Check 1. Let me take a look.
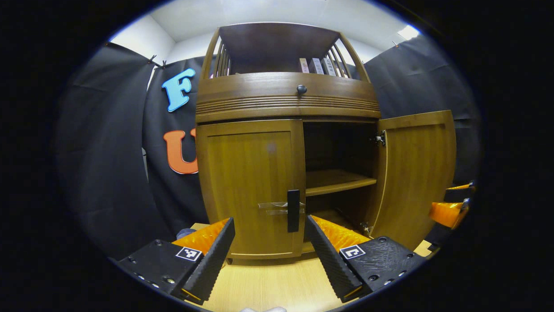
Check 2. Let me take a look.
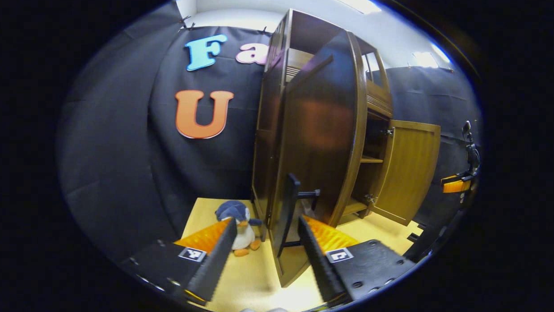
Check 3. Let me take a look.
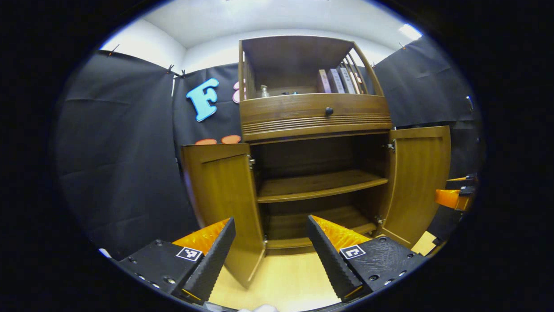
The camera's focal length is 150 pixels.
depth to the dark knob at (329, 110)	39.3 cm
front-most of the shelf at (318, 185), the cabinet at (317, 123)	The cabinet
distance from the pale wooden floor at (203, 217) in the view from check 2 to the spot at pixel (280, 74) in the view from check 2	66.9 cm
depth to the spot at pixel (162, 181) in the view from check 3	62.2 cm
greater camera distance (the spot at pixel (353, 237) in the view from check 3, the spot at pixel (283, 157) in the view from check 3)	The spot at pixel (283, 157) in the view from check 3
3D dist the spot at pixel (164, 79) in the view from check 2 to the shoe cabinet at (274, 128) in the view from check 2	68.5 cm
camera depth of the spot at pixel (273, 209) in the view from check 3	77.7 cm
